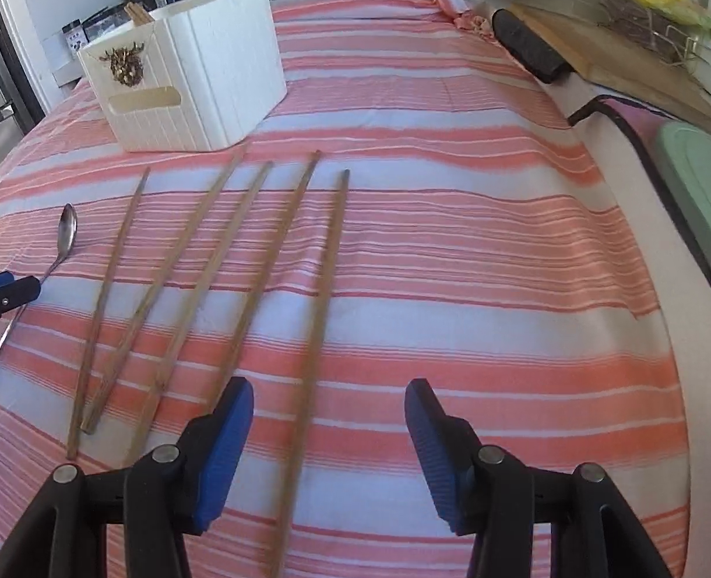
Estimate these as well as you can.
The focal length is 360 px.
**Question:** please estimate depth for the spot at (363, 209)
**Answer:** About 21.1 centimetres.

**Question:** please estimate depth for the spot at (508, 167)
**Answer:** About 22.4 centimetres.

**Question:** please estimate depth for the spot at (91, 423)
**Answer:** About 13.4 centimetres.

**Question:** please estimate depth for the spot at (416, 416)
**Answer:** About 10.4 centimetres.

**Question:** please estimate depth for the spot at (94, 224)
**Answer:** About 22.6 centimetres.

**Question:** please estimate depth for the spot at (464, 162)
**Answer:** About 23.1 centimetres.

